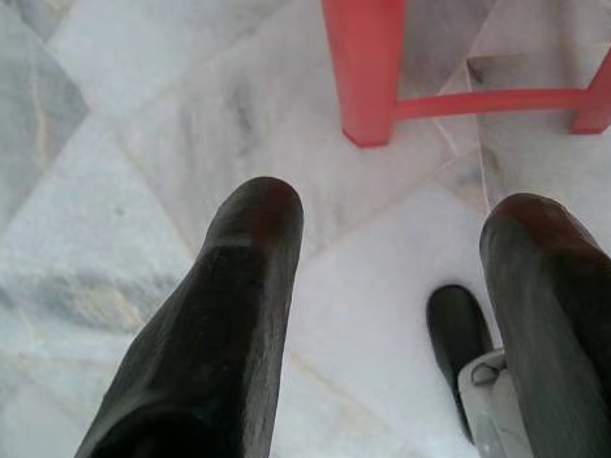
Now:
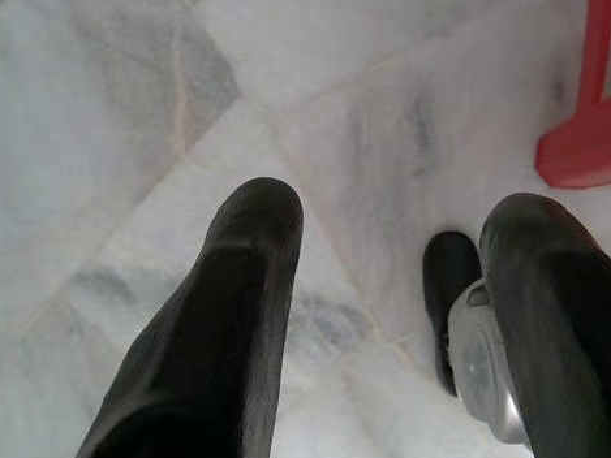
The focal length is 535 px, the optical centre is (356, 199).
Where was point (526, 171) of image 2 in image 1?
[336, 136]
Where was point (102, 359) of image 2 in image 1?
out of view
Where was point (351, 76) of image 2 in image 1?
[178, 79]
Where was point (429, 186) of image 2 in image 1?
[253, 163]
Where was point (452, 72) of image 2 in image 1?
[262, 62]
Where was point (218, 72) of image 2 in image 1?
[69, 94]
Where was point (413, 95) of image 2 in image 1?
[232, 87]
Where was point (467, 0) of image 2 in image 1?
[267, 0]
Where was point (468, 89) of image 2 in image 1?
[277, 74]
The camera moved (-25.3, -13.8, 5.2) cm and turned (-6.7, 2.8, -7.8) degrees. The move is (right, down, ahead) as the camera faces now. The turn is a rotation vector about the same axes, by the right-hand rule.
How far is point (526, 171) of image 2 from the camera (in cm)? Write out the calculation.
Same point in image 1: (336, 136)
Lens distortion: small
With the camera's turn undone = (336, 136) rotated by (6.7, -2.8, 7.8) degrees = (322, 67)
Parallax in x = 322 - 526 = -204 px
Pixels from centre = 322 - 356 = -34 px
Depth = (focal length * move right - pixels from centre * move ahead) / parallax = (535 * (-25.3) - (-34) * 5.2) / (-204) = (-13535.5 - (-176.8)) / (-204) = -13358.7 / (-204) = 65.5 cm
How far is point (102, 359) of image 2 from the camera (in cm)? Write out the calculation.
Same point in image 1: out of view, so can't triangulate
Depth by eye: about 70.1 cm
